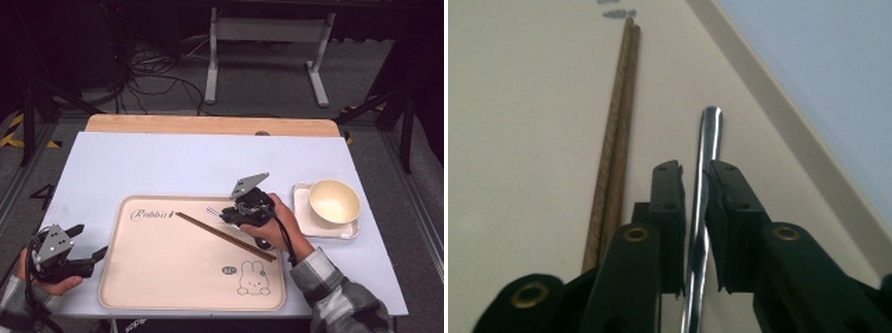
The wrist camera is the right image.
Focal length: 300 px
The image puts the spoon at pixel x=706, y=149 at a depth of 13.3 centimetres.
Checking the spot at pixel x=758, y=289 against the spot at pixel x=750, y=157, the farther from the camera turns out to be the spot at pixel x=750, y=157.
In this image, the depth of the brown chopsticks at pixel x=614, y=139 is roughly 14.2 centimetres.
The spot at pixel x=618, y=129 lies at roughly 14.4 centimetres from the camera.
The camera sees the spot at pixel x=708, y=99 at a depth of 15.0 centimetres.
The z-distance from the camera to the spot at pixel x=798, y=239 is 6.6 centimetres.
